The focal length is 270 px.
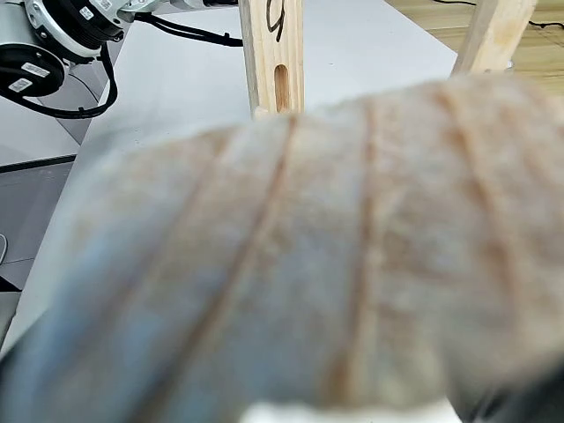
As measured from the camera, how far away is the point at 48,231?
1.024 feet

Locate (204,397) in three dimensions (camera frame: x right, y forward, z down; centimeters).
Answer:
(-2.4, 7.8, 5.2)

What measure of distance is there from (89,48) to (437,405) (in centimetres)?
36.5

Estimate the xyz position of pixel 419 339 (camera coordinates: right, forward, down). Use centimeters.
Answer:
(4.1, 8.3, 3.7)

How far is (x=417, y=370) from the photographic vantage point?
0.079 metres

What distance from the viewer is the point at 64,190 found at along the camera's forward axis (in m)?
0.356

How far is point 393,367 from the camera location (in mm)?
80

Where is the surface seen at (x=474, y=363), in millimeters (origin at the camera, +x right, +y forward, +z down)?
(56, 79, 42)

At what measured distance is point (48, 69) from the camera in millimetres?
245

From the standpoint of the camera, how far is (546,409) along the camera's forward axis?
8.8 centimetres

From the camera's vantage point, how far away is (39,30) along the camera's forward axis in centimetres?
23.2

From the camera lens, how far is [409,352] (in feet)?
0.267

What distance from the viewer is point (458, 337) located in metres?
0.083
